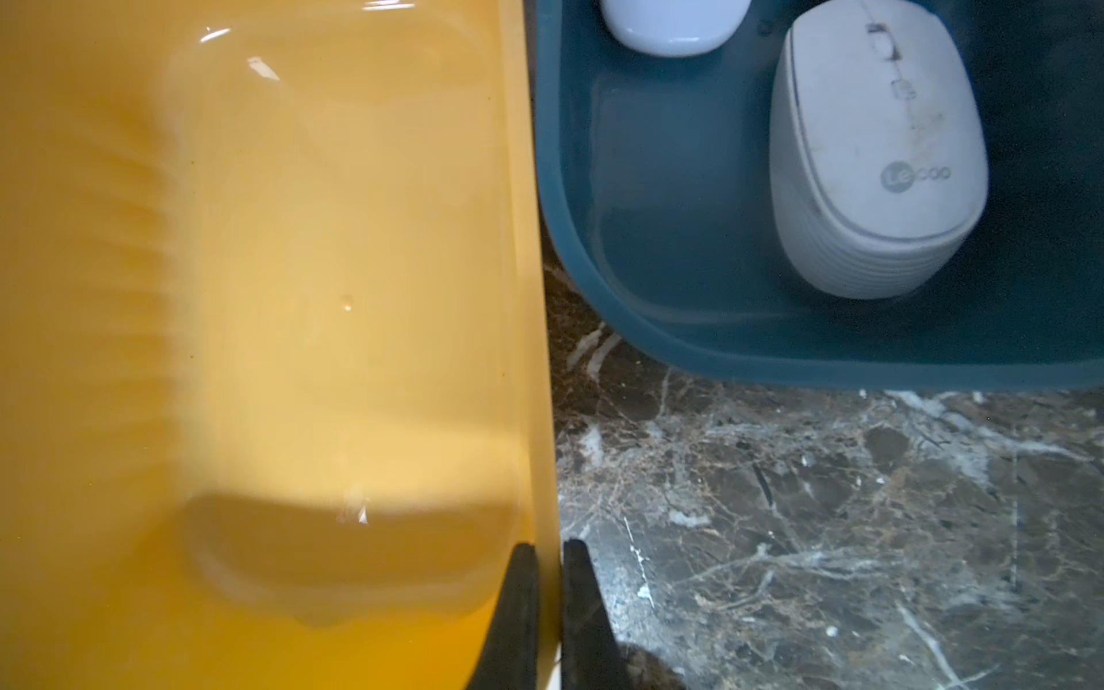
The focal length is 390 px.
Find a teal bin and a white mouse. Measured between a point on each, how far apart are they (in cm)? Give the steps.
Teal bin: pixel (653, 178), depth ≈ 15.2 cm
White mouse: pixel (661, 27), depth ≈ 14.1 cm
Gap in the image plane ≈ 4.7 cm
Depth gap = 15.2 - 14.1 = 1.1 cm
Distance = sqrt(gap in the image plane^2 + depth gap^2) = sqrt(4.7^2 + 1.1^2) = 4.8 cm
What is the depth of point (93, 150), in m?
0.137
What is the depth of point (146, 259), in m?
0.150
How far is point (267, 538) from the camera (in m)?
0.154
